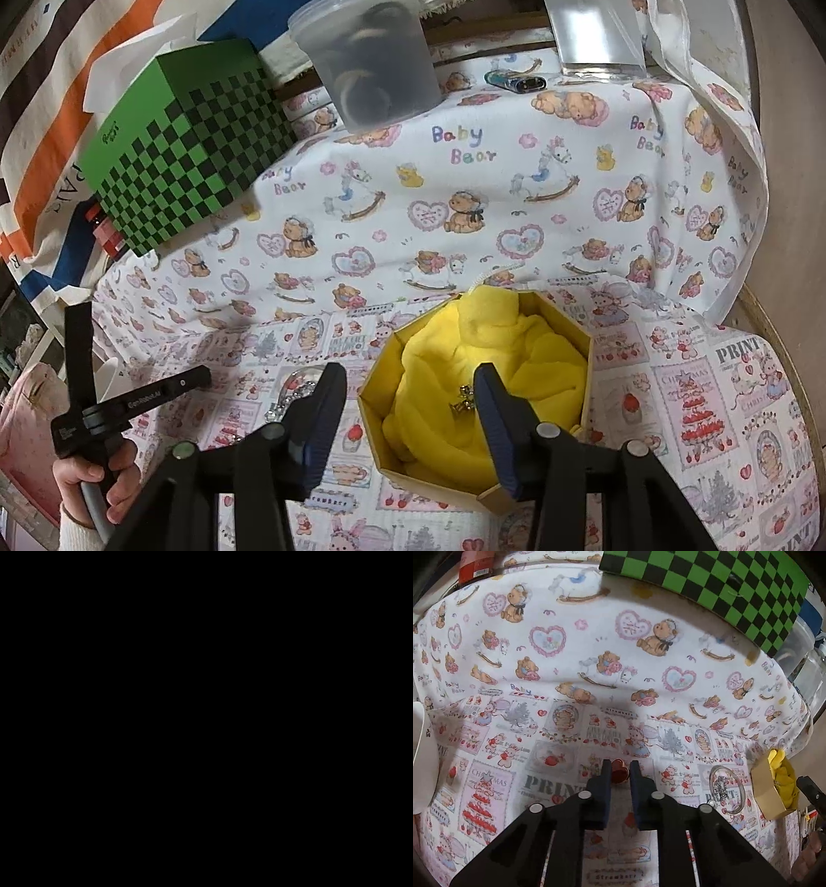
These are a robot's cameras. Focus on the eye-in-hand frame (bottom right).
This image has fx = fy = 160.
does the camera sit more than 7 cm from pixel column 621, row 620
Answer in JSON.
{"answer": true}
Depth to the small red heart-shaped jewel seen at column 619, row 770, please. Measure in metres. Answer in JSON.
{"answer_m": 0.119}
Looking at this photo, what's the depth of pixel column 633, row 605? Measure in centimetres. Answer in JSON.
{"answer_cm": 9.6}
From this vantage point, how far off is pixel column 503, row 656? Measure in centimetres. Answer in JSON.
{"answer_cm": 12.2}
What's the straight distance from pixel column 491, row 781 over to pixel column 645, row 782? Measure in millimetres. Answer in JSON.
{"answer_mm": 124}
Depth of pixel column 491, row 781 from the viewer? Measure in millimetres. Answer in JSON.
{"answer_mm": 95}
